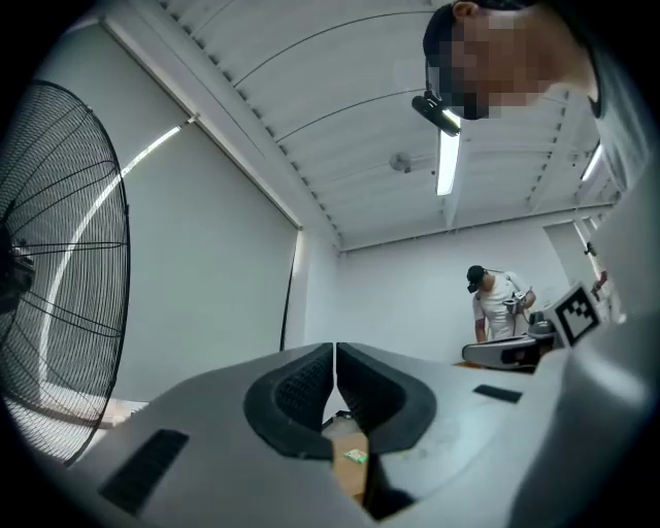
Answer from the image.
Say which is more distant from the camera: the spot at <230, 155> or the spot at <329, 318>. the spot at <329, 318>
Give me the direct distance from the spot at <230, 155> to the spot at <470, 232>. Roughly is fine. roughly 12 ft
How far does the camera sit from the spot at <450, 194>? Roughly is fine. roughly 6 ft
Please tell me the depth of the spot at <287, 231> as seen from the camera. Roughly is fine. roughly 6 ft
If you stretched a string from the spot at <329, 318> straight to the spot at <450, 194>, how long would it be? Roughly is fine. roughly 8 ft
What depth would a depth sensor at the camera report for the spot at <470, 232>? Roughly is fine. roughly 7 ft
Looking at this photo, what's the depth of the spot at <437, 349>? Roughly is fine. roughly 6 ft
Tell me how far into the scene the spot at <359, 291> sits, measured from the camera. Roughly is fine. roughly 8 ft
